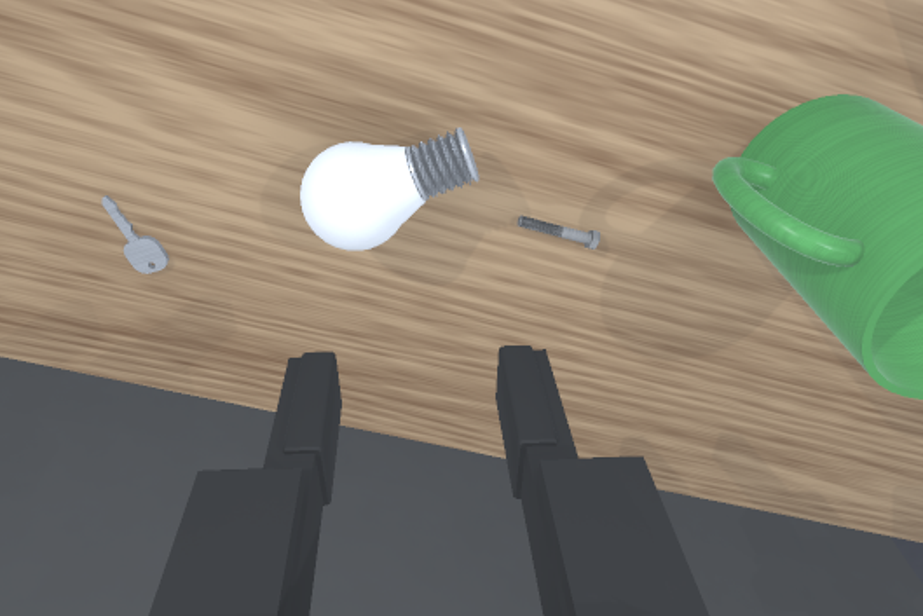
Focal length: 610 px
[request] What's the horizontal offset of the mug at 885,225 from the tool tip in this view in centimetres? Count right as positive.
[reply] 16
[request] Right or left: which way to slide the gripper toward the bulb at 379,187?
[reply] left
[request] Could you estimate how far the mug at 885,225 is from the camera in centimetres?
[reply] 21
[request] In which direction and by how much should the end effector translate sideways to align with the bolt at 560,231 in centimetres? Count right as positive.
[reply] 8
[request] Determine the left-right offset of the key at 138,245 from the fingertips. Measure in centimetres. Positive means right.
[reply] -14
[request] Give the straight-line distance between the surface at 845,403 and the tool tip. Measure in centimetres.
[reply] 36
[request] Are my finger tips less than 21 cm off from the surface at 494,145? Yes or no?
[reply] Yes.
